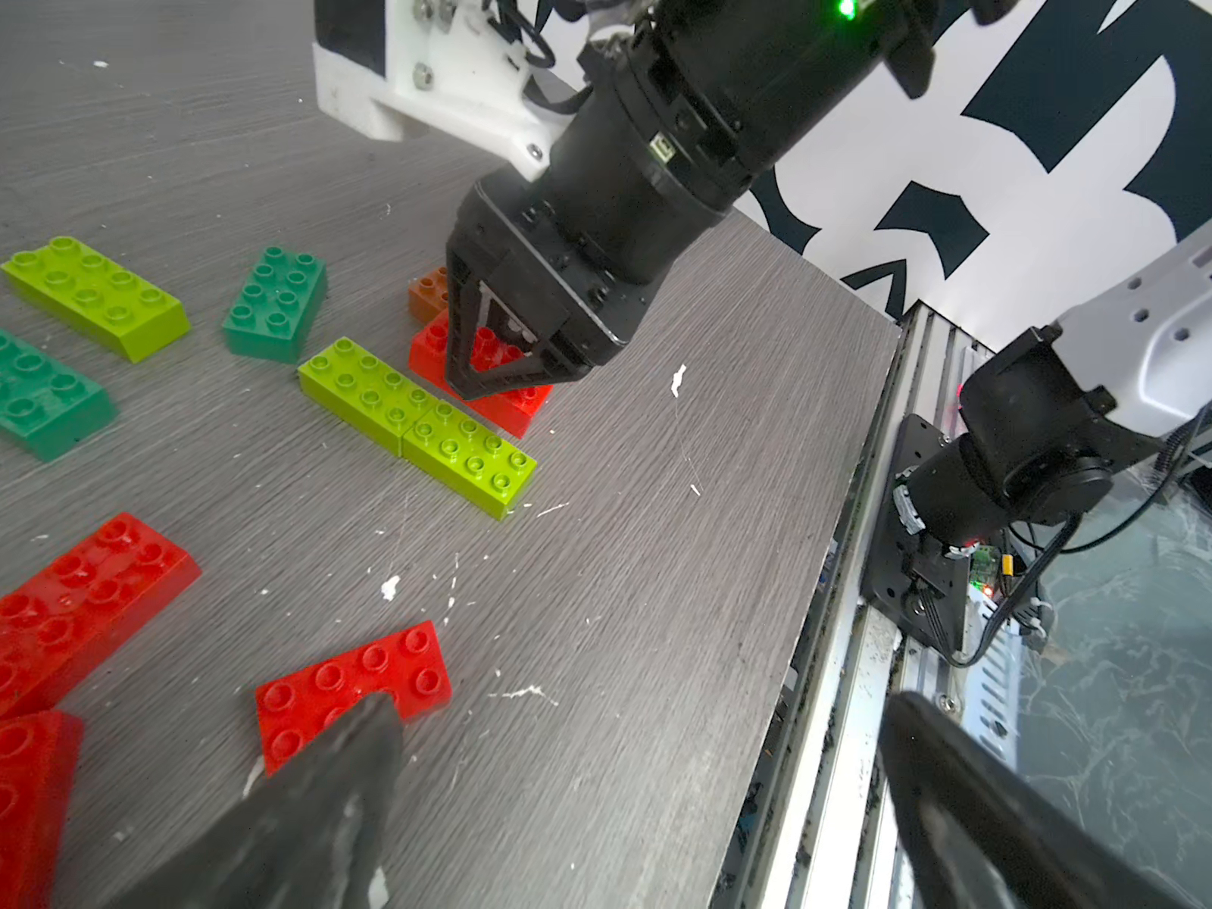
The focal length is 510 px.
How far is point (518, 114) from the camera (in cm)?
17.3
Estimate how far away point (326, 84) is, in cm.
17.4
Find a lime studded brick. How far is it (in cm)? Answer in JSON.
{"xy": [65, 279], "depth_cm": 24.2}
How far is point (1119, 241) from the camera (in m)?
0.516
